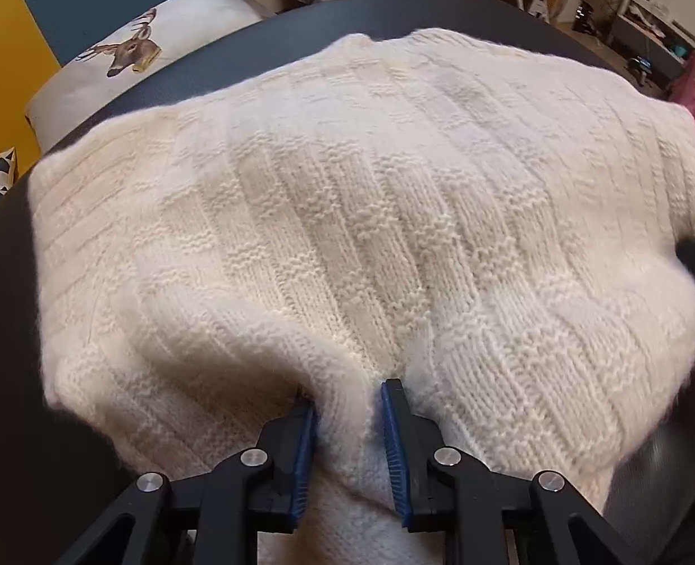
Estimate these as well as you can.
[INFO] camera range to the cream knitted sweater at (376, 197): 0.123 meters
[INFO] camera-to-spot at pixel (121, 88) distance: 0.447 meters
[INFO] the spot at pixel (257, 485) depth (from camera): 0.066 meters
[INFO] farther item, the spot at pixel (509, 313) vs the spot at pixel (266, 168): The spot at pixel (266, 168)
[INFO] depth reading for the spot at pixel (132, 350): 0.112 meters
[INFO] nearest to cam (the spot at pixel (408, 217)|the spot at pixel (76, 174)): The spot at pixel (408, 217)
